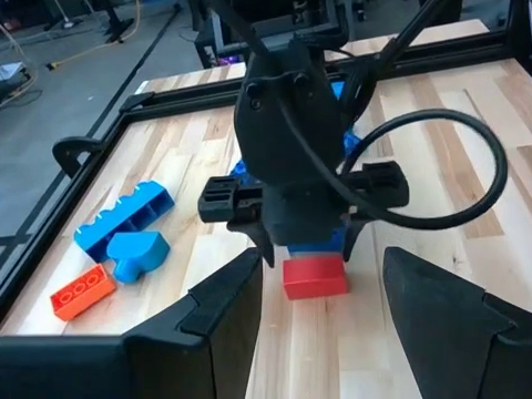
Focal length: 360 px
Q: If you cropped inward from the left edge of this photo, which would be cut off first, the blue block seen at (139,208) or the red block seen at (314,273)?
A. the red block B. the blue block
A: B
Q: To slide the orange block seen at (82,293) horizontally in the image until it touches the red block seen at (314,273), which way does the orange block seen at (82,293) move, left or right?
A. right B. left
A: A
